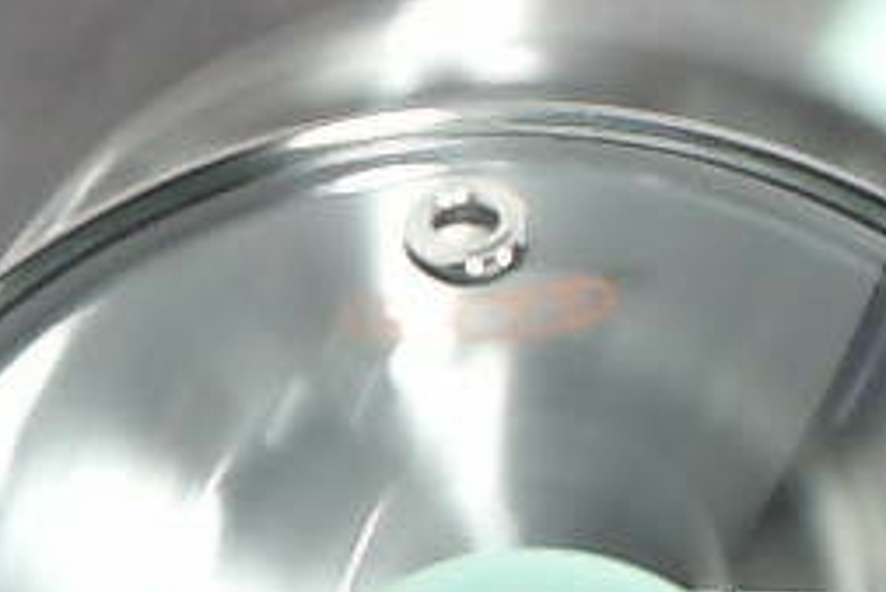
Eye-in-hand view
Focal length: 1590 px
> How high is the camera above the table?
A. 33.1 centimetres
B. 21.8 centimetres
A. 33.1 centimetres
